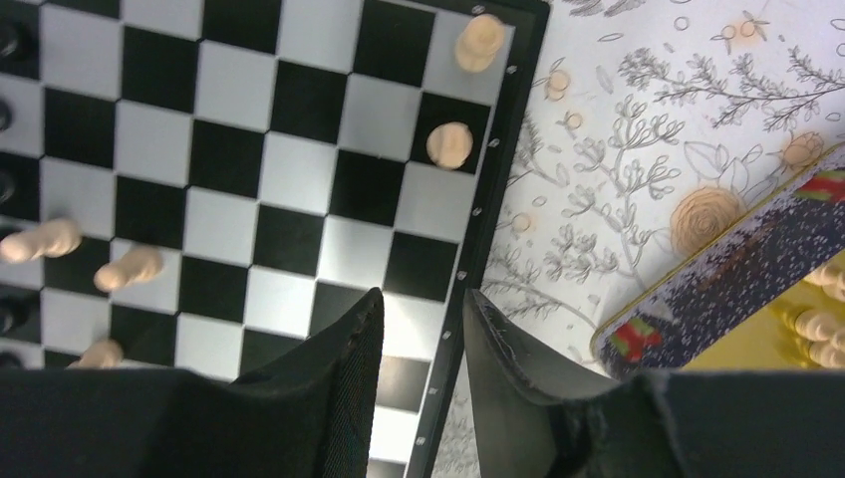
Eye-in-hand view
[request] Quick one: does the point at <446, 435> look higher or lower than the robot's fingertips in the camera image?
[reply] Lower.
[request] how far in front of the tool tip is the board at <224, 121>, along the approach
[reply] 8.0 cm.
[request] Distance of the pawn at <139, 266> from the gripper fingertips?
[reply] 13.5 cm.
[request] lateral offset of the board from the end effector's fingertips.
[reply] Left: 8.8 cm.
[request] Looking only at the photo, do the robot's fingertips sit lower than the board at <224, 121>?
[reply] Yes.
